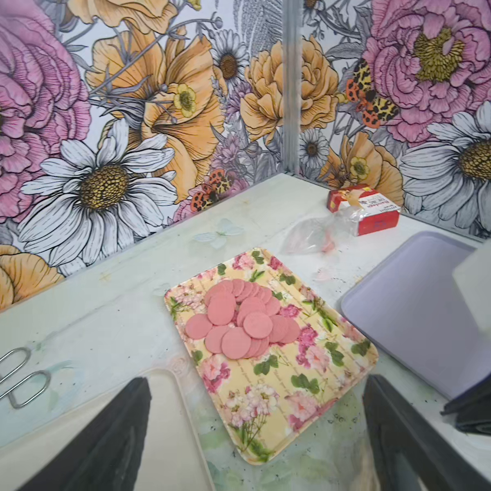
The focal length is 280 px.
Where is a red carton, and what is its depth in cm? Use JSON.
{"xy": [381, 215], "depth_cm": 59.0}
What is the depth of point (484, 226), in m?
0.622
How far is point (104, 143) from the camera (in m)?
0.551
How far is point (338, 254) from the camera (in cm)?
56.0
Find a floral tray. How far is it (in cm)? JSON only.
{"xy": [272, 393], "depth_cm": 35.0}
